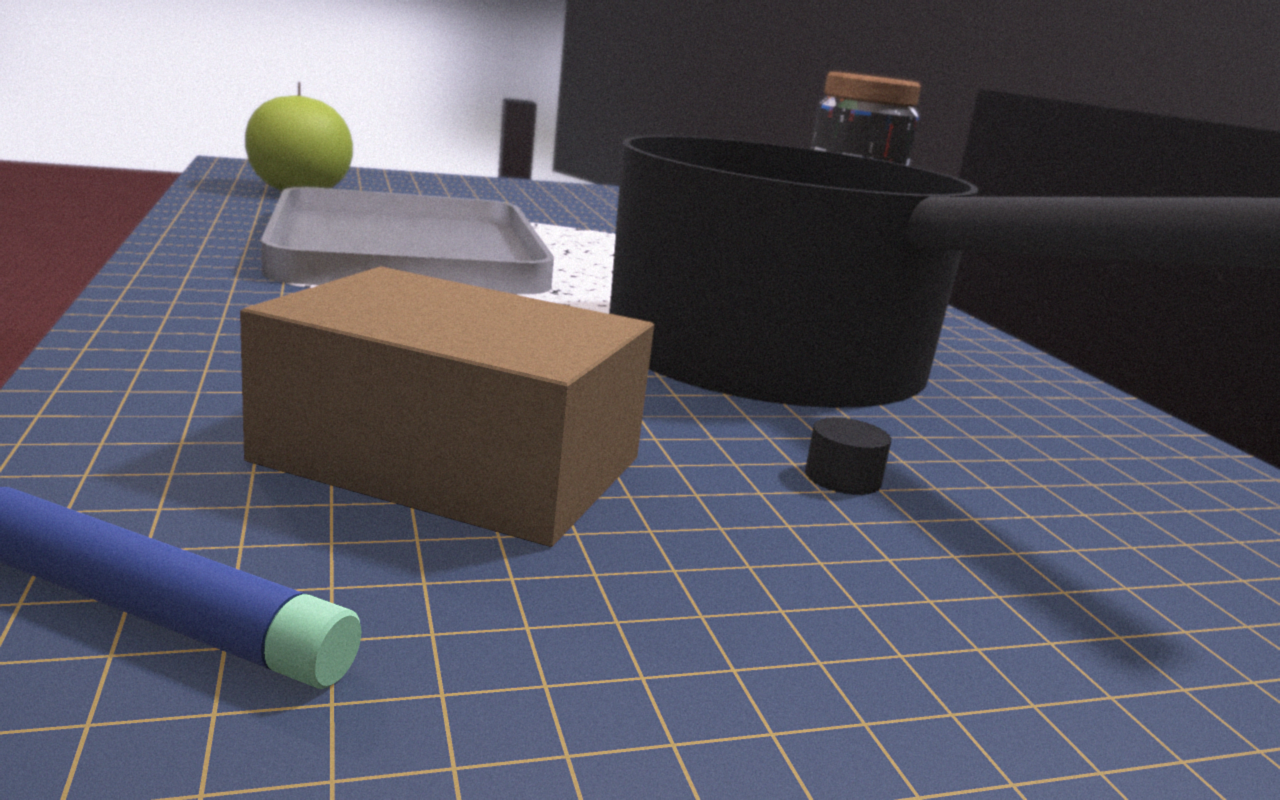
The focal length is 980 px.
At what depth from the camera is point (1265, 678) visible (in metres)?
0.268

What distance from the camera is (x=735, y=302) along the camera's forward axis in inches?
16.50

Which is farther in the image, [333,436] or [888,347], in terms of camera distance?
[888,347]

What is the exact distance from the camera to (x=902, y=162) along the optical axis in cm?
62.9

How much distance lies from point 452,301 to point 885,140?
0.378 meters

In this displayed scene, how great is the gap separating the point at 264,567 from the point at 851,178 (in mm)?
395

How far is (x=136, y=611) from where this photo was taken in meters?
0.227

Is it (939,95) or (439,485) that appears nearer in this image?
(439,485)

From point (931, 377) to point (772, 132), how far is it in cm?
435.7

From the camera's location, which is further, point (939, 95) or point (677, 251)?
point (939, 95)

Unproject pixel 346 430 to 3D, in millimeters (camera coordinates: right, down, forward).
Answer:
(-90, 9, 301)

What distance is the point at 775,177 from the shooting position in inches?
21.94

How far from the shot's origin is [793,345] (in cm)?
42.1

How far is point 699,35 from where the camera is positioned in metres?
4.900

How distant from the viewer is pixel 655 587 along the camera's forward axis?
27.6 cm

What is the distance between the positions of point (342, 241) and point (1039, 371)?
1.366 ft

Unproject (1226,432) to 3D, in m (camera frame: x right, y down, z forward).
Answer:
(0.463, 0.026, 0.775)
